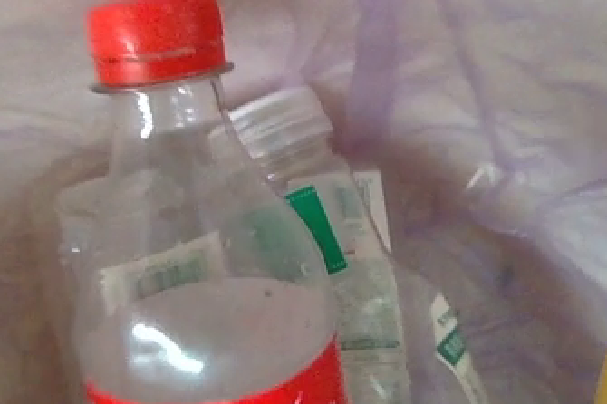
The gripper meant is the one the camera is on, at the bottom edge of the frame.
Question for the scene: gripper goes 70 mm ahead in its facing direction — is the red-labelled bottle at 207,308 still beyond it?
no
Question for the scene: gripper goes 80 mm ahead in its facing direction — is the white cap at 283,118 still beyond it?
yes
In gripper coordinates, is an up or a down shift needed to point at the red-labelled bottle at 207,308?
down
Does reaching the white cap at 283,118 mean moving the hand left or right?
right
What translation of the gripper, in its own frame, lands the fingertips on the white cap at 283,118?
right 16 mm, down 30 mm, forward 145 mm
